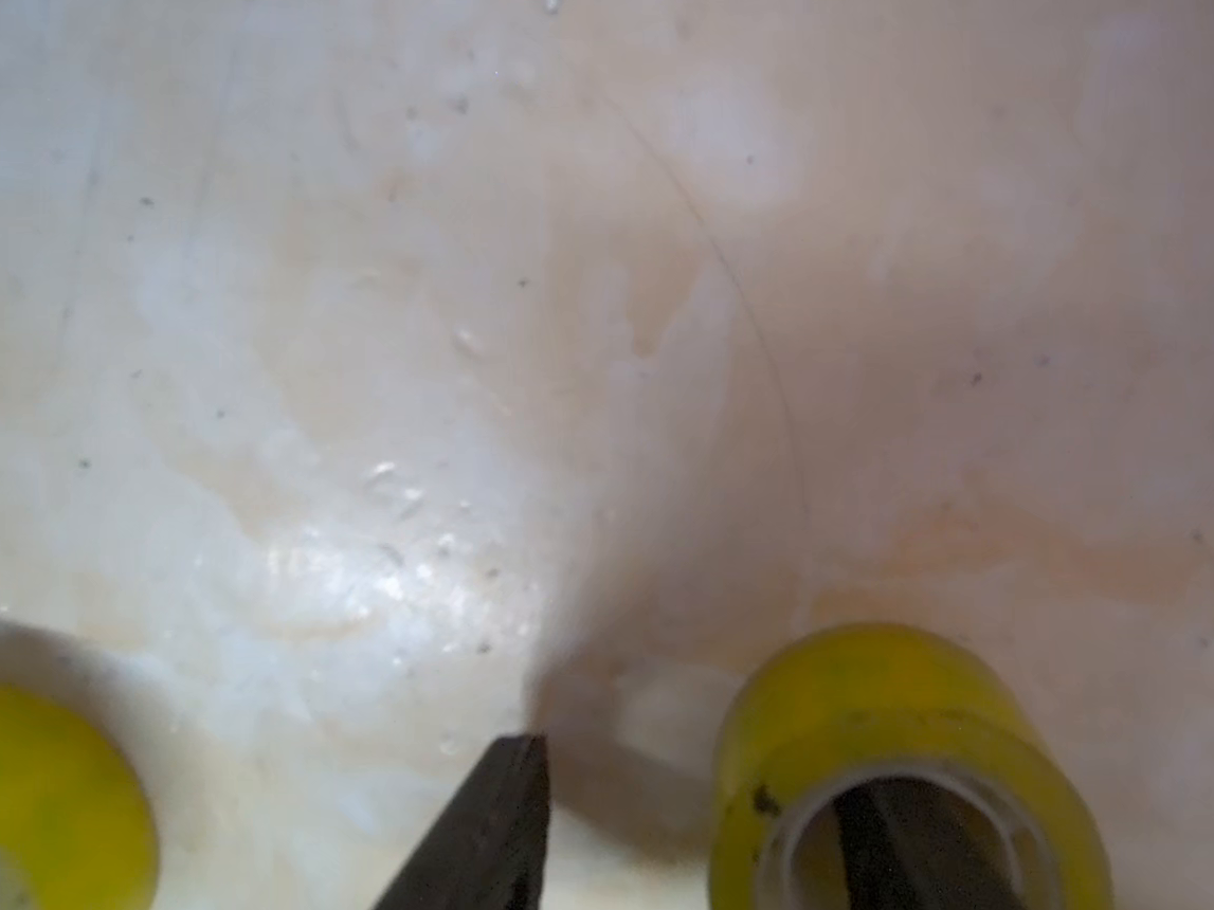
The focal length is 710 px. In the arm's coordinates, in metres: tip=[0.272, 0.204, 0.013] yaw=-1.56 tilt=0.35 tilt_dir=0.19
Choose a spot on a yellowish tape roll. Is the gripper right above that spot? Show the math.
Yellowish tape roll: pixel (877, 701)
Where the gripper would land: (683, 765)
Error right in the image ≈ 0.023 m
Error up in the image ≈ 0.019 m
Image right, in the arm's axes = (cos(yaw), sin(yaw)) = (cos(-1.56), sin(-1.56)) = (0.011, -1.000)
Image up, in the arm's axes = (-sin(yaw), cos(yaw)) = (1.000, 0.011)
Move = error right * image right + error up * image up = 0.023 * (0.011, -1.000) + 0.019 * (1.000, 0.011) = (0.019, -0.023) m
New position = tip + move = (0.272, 0.204) + (0.019, -0.023) = (0.291, 0.181) m
Length of the move = sqrt(0.019^2 + (-0.023)^2) = 0.030 m
Lined up (within 0.02 m)? 0.030 >= 0.02, so no
